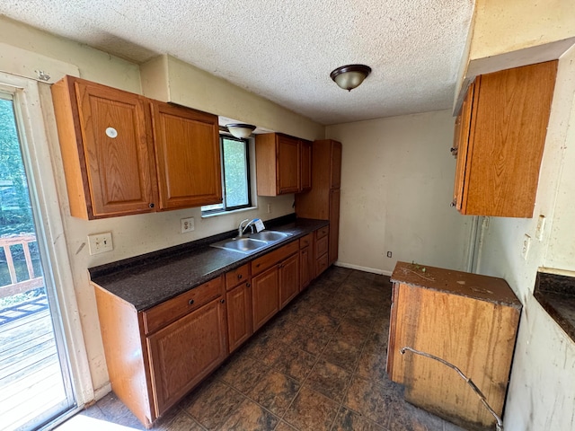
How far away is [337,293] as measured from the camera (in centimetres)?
299

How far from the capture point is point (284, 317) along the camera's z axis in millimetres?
2486

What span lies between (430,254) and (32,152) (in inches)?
156

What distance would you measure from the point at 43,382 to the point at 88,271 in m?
0.78

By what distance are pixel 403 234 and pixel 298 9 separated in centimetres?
299

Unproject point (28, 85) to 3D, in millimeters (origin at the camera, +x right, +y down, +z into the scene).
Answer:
(-1368, -685, 1223)

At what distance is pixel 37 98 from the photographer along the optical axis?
1.26 metres

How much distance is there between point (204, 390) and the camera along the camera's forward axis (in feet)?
5.39

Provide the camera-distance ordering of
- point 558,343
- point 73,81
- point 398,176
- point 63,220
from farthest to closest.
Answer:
1. point 398,176
2. point 63,220
3. point 73,81
4. point 558,343

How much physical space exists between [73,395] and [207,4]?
2.43 metres

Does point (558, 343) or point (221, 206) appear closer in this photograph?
point (558, 343)

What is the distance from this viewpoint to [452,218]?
2957mm

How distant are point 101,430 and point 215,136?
2043 mm

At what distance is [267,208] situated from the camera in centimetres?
311

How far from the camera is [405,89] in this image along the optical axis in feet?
7.06

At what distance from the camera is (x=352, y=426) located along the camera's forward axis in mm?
1405

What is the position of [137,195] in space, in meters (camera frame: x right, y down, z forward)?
(-0.93, -0.13, 1.43)

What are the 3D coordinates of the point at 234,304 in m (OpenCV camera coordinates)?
(-0.42, 0.71, 1.83)

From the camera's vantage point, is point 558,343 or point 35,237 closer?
point 558,343

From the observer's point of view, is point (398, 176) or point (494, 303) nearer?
point (494, 303)

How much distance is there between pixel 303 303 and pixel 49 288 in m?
2.19

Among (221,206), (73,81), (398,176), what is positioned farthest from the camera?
(398,176)

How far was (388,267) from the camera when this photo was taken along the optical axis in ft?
11.4
